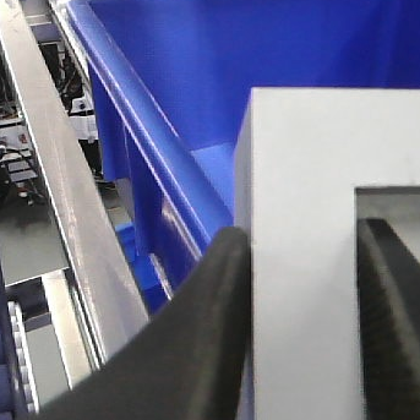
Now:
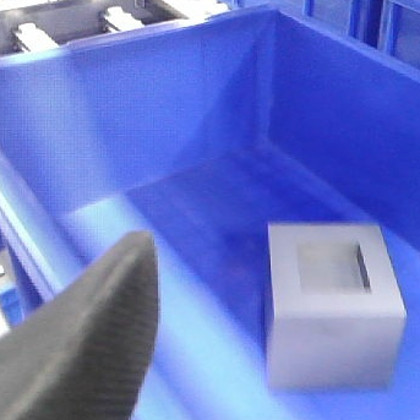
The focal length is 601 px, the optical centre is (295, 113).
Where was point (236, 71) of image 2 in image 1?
[357, 32]
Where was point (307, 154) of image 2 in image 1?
out of view
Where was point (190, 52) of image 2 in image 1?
[314, 5]
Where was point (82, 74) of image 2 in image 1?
[210, 12]
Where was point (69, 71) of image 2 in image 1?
[198, 8]
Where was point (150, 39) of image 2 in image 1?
out of view
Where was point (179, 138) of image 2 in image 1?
hidden
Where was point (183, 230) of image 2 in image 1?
hidden
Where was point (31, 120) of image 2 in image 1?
[158, 54]
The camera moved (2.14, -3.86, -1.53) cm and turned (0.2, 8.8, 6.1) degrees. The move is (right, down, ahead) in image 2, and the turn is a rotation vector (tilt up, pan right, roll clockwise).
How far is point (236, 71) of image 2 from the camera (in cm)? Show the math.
In image 1: (357, 32)
Lens distortion: small
Corrected for the turn = (357, 32) rotated by (-0.2, -8.8, -6.1) degrees = (256, 33)
Shift in y = 33 - 71 = -38 px
Pixels from centre = 33 - 113 = -80 px
Depth = (focal length · move down - pixels from centre · move ahead) / shift = (601 · (-3.86) - (-80) · (-1.53)) / (-38) = (-2319.86 - 122.4) / (-38) = -2442.26 / (-38) = 64.3 cm
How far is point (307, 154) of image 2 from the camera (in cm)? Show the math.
In image 1: out of view, so can't triangulate
Estimated depth ≈ 65.6 cm
